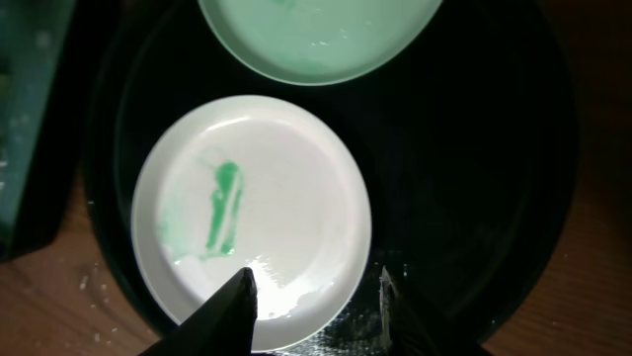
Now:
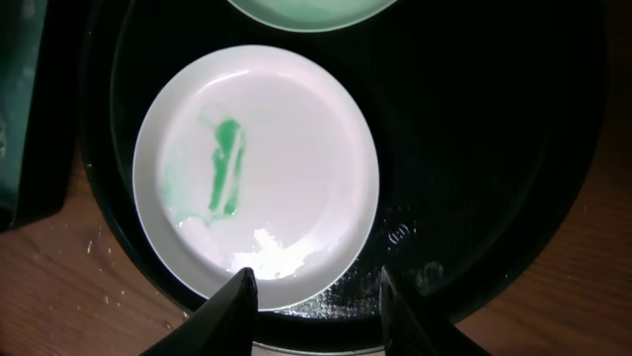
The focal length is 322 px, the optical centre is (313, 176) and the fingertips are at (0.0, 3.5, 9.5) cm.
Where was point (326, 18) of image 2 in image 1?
[324, 72]
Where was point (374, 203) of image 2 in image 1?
[367, 247]
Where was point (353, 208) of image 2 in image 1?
[346, 250]
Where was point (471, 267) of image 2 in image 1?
[461, 311]
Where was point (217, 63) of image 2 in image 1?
[219, 110]
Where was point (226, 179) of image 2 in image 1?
[224, 219]
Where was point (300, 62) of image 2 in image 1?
[298, 112]
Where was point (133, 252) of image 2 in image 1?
[128, 288]
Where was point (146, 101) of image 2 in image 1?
[149, 142]
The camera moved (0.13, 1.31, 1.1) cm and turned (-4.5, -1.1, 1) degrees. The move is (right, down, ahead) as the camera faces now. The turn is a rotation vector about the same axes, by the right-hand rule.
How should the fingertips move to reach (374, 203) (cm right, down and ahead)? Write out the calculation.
Match in image 1: (367, 247)
Lens distortion: small
Without the rotation = (367, 247) rotated by (4.5, 1.1, -1) degrees = (374, 220)
Parallax in y = 220 - 203 = 17 px
Pixels from centre = 220 - 176 = 44 px
Depth = (focal length · move down - pixels from centre · move ahead) / parallax = (322 · 1.31 - 44 · 1.1) / 17 = (421.82 - 48.4) / 17 = 373.42 / 17 = 22.0 cm
Right of the camera = (x - centre x) · depth / focal length = (374 - 313) · 22.0 / 322 = 4.2 cm
Down from the camera = (y - centre y) · depth / focal length = (203 - 176) · 22.0 / 322 = 1.8 cm
From the fingertips = (right, down, depth) - fingertips = (4.2, 1.8, 22.0) - (0.0, 3.5, 9.5) = (4.2, -1.7, 12.5) cm
Between the fingers? no
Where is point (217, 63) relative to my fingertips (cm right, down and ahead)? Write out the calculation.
Match in image 1: (219, 110)
Lens distortion: small
Without the rotation = (219, 110) rotated by (4.5, 1.1, -1) degrees = (223, 85)
Parallax in y = 85 - 63 = 22 px
Pixels from centre = 85 - 176 = -91 px
Depth = (focal length · move down - pixels from centre · move ahead) / parallax = (322 · 1.31 - (-91) · 1.1) / 22 = (421.82 - (-100.1)) / 22 = 521.92 / 22 = 23.7 cm
Right of the camera = (x - centre x) · depth / focal length = (217 - 313) · 23.7 / 322 = -7.1 cm
Down from the camera = (y - centre y) · depth / focal length = (63 - 176) · 23.7 / 322 = -8.3 cm
From the fingertips = (right, down, depth) - fingertips = (-7.1, -8.3, 23.7) - (0.0, 3.5, 9.5) = (-7.1, -11.8, 14.2) cm
Between the fingers? no
